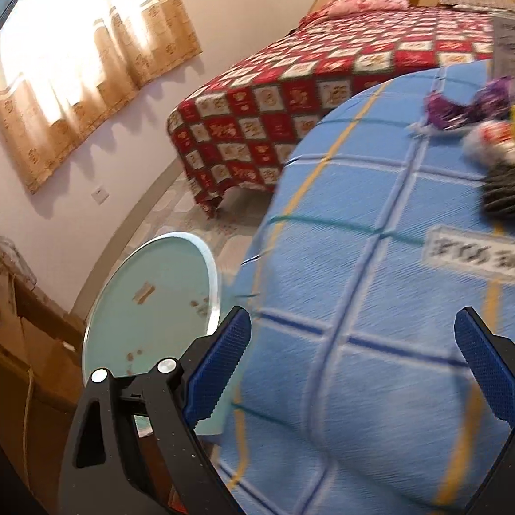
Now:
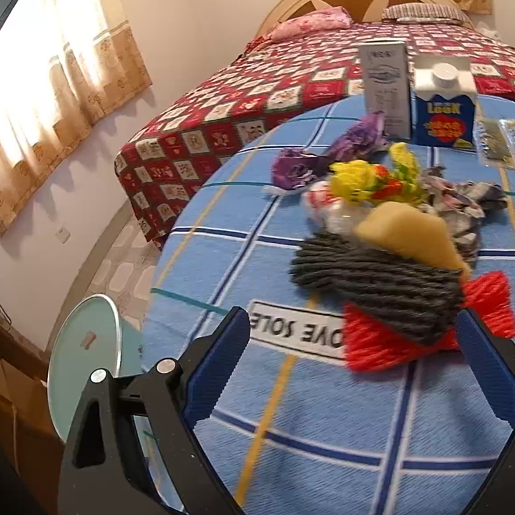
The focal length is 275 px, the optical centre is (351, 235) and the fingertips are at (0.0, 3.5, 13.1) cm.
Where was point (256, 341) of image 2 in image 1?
[452, 268]
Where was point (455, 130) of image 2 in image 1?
out of view
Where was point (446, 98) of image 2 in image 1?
out of view
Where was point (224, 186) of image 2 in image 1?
[353, 122]
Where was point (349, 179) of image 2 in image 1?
out of view
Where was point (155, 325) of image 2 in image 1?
[298, 255]
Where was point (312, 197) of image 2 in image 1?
[486, 133]
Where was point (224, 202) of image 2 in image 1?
[359, 136]
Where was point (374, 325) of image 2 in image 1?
out of view
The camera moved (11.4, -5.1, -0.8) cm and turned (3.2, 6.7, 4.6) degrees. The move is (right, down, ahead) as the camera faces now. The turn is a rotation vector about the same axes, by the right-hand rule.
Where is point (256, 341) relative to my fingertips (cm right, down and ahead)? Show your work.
Same point in image 1: (452, 268)
Lens distortion: too large to triangulate
Estimated depth ≈ 17.7 cm
Right of the camera ≈ -6.8 cm
Down from the camera ≈ 7.5 cm
From the fingertips = (right, down, depth) - fingertips = (-6.8, 7.5, 17.7) - (0.0, 3.5, 13.1) = (-6.8, 4.0, 4.6) cm
Between the fingers? no
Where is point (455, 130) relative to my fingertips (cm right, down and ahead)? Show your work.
Same point in image 1: out of view, so can't triangulate
Estimated depth ≈ 29.8 cm
Right of the camera ≈ 12.6 cm
Down from the camera ≈ -12.8 cm
From the fingertips = (right, down, depth) - fingertips = (12.6, -12.8, 29.8) - (0.0, 3.5, 13.1) = (12.6, -16.3, 16.7) cm
Between the fingers? no
